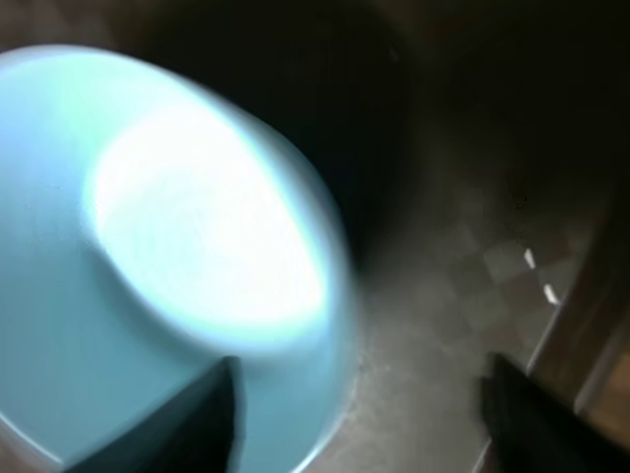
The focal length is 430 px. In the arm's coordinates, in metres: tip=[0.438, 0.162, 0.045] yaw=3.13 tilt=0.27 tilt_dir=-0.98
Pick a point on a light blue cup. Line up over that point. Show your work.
Light blue cup: pixel (67, 363)
Spot straight below the gripper: (378, 306)
Gap right in the picture: about -0.091 m
Gap up in the picture: about -0.011 m
Picture right, in the arm's axes = (cos(yaw), sin(yaw)) = (cos(3.13), sin(3.13)) = (-1.000, 0.012)
Picture up, in the arm's axes = (-sin(yaw), cos(yaw)) = (-0.012, -1.000)
Move = gap right * picture right + gap up * picture up = -0.091 * (-1.000, 0.012) + (-0.011) * (-0.012, -1.000) = (0.091, 0.010) m
Target = tip + move = (0.438, 0.162) + (0.091, 0.010) = (0.529, 0.172) m
Distance to move = sqrt(0.091^2 + 0.010^2) = 0.092 m
Lined up to begin with (within 0.02 m)? 0.092 >= 0.02, so no
